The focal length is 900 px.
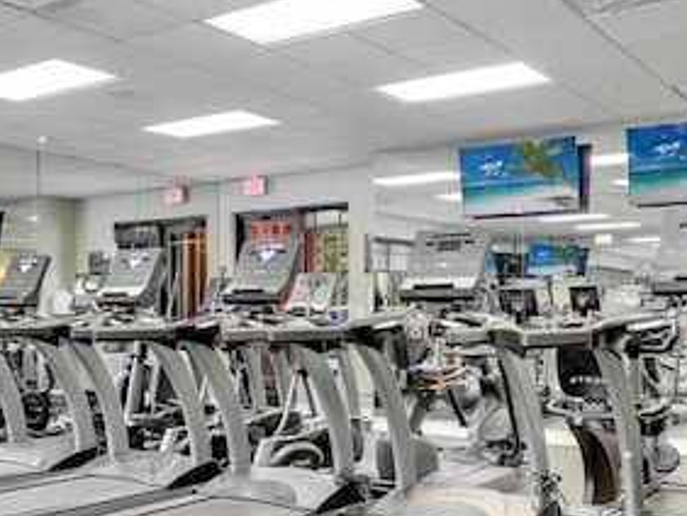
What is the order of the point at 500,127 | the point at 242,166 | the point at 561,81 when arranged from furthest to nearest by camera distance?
the point at 242,166
the point at 500,127
the point at 561,81

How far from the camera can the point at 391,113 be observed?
309 inches

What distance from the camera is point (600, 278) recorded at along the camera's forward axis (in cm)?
1528

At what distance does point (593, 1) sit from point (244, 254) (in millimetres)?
2441

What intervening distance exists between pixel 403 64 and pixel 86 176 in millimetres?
5273

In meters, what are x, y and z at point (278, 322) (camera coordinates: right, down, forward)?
(-0.34, 0.34, 4.68)

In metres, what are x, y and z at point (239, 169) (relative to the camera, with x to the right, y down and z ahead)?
(-1.23, -1.04, 10.64)

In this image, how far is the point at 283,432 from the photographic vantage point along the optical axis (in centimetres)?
582

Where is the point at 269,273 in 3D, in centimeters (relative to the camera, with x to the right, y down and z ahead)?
(-44, 10, 530)

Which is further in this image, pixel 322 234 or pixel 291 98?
pixel 322 234

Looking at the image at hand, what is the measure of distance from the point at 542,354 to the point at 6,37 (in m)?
4.72

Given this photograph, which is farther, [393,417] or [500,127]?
[500,127]

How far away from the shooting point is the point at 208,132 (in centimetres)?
853

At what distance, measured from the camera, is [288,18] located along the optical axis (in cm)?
546

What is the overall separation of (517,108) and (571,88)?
2.31 ft

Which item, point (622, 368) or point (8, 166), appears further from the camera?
point (8, 166)

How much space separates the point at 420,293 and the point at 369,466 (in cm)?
165

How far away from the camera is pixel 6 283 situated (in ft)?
20.3

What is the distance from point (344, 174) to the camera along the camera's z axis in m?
10.8

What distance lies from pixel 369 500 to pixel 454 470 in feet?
3.39

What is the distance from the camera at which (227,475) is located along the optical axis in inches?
191

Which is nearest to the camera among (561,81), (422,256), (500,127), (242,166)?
(422,256)

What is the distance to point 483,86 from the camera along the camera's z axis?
23.0ft
